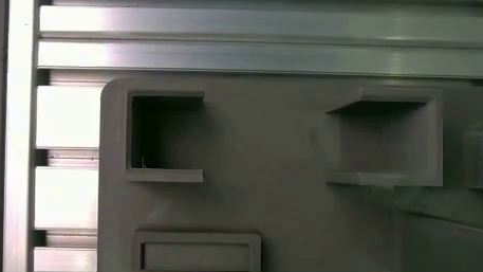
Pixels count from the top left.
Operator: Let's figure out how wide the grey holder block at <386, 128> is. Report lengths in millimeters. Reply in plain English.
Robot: The physical width of the grey holder block at <386, 128> comes out to 48 mm.
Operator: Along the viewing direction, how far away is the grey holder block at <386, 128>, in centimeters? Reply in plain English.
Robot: The grey holder block at <386, 128> lies at roughly 19.3 cm from the camera.
